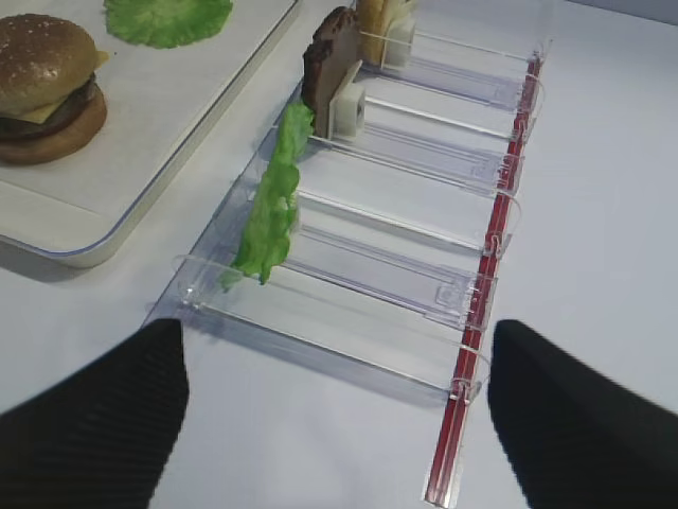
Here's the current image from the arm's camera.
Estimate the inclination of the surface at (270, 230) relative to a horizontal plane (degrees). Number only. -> 75
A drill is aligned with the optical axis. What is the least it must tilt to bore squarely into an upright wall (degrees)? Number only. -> 55
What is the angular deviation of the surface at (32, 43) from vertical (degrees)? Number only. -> 80
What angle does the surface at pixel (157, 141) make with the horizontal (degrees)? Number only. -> 1
